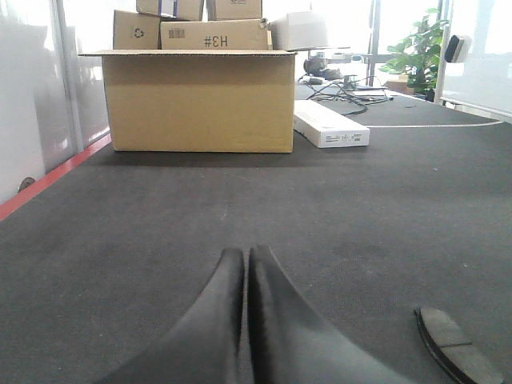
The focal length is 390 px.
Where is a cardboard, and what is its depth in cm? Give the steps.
Position in the image: (174, 100)
Edge pixels: (106, 100), (292, 101)
Span in the image = √((292 − 106)² + (101 − 100)²) = 186 px
Physical span ≈ 44.8 cm
Distance from the camera = focal length × physical span / span in the image = 390 × 44.8 / 186 = 93.9 cm
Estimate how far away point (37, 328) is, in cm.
38.4
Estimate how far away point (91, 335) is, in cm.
37.3
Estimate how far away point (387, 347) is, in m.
0.355
